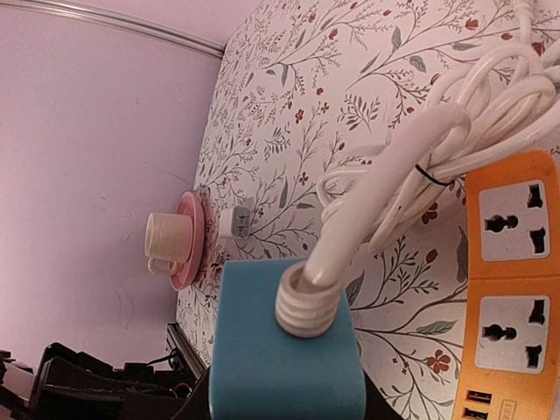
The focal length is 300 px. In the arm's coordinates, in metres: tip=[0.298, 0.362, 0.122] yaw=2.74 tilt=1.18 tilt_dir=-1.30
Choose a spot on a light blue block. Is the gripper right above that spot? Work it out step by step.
Light blue block: at (269, 374)
Going straight down, the gripper lands at: (442, 329)
Gap right in the picture ≈ 0.024 m (measured in the arm's xy plane; from this camera angle, the point appears left of the landing spot)
Gap up in the picture ≈ 0.000 m
Picture right, in the arm's axes = (cos(yaw), sin(yaw)) = (cos(2.74), sin(2.74)) = (-0.920, 0.391)
Picture up, in the arm's axes = (-sin(yaw), cos(yaw)) = (-0.391, -0.920)
Move = gap right × picture right + gap up × picture up = 0.024 × (-0.920, 0.391) + 0.000 × (-0.391, -0.920) = (-0.022, 0.009) m
New position = tip + move = (0.298, 0.362) + (-0.022, 0.009) = (0.276, 0.371) m
Distance to move = √((-0.022)² + 0.009²) = 0.024 m
Lined up (within 0.02 m)? 0.024 ≥ 0.02, so no
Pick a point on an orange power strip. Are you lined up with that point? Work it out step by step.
Orange power strip: at (508, 380)
Going straight down, the gripper lands at: (442, 329)
Gap right in the picture ≈ 0.050 m
Gap up in the picture ≈ -0.025 m
Picture right, in the arm's axes = (cos(yaw), sin(yaw)) = (cos(2.74), sin(2.74)) = (-0.920, 0.391)
Picture up, in the arm's axes = (-sin(yaw), cos(yaw)) = (-0.391, -0.920)
Move = gap right × picture right + gap up × picture up = 0.050 × (-0.920, 0.391) + (-0.025) × (-0.391, -0.920) = (-0.036, 0.043) m
New position = tip + move = (0.298, 0.362) + (-0.036, 0.043) = (0.262, 0.405) m
Distance to move = √((-0.036)² + 0.043²) = 0.056 m
Lined up (within 0.02 m)? 0.056 ≥ 0.02, so no
